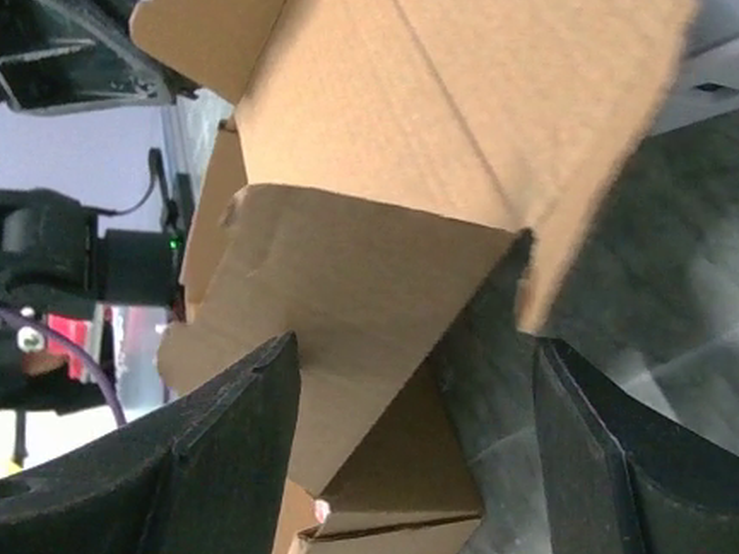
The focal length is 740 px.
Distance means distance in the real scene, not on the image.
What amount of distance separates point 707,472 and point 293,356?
0.287 feet

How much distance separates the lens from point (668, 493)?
0.212ft

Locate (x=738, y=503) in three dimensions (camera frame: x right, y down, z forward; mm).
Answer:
(32, 19, 61)

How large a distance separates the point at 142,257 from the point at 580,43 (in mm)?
516

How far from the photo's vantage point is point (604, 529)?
0.081 metres

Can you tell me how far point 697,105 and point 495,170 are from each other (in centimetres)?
3.9

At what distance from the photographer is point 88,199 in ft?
2.940

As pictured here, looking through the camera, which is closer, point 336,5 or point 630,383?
point 630,383

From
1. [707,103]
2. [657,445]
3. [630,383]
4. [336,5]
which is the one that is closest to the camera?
[657,445]

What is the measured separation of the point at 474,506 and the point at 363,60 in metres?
0.126

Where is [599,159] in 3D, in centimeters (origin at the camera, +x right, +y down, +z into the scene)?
(3.7, -1.9, 11.4)

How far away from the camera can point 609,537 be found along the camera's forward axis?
3.10 inches

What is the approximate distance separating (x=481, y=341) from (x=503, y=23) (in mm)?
95

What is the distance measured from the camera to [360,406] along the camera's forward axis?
0.156 metres

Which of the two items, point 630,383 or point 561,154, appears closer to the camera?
point 561,154

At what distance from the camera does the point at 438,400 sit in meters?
0.230

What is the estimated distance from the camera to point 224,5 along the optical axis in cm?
26.2

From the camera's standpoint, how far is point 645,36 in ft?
0.364

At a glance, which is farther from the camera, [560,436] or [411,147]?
[411,147]

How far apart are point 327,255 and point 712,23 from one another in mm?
74

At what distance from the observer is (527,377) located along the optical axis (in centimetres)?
19.0

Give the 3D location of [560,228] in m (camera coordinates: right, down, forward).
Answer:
(0.031, -0.008, 0.119)

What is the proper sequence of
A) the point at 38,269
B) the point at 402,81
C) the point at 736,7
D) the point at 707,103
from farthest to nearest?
the point at 38,269
the point at 402,81
the point at 707,103
the point at 736,7
